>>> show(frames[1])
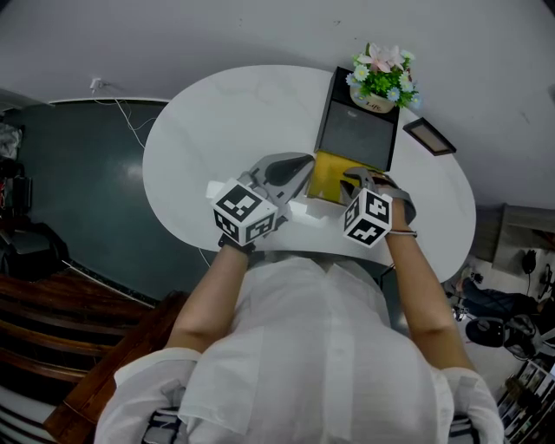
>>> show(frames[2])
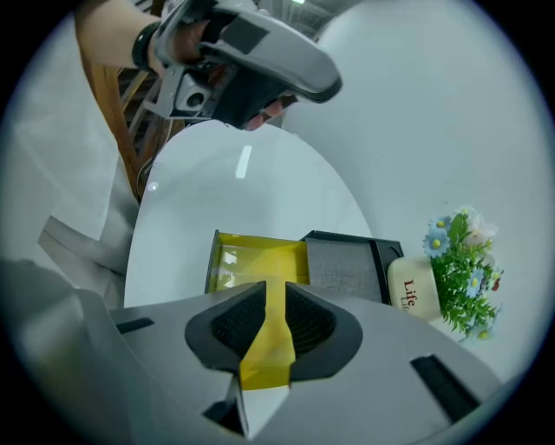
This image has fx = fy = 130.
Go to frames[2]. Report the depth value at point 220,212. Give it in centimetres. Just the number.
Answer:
22.6
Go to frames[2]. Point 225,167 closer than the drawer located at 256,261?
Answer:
No.
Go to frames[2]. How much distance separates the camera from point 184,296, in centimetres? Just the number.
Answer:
14.8
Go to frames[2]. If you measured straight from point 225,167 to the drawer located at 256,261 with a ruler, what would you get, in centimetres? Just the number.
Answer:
22.2
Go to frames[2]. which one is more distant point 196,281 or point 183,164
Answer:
point 183,164
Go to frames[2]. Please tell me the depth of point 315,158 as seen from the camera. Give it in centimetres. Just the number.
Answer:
44.4
